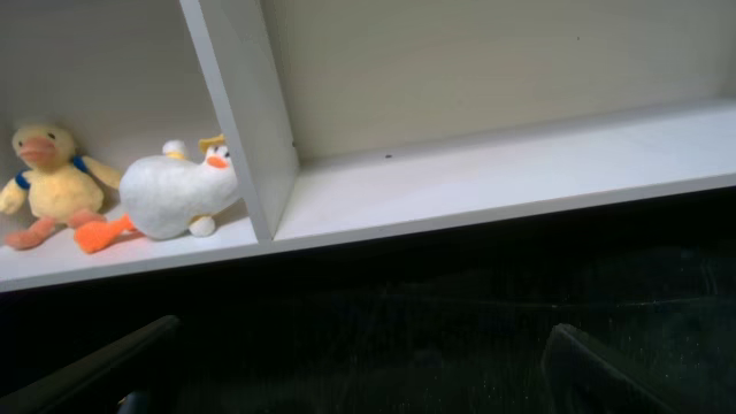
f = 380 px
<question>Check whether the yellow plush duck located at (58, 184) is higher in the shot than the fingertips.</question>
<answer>yes</answer>
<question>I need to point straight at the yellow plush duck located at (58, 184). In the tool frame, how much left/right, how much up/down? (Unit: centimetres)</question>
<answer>32.6 centimetres left; 8.6 centimetres down</answer>
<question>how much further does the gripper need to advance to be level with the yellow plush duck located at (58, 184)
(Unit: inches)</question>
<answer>about 10.8 inches</answer>
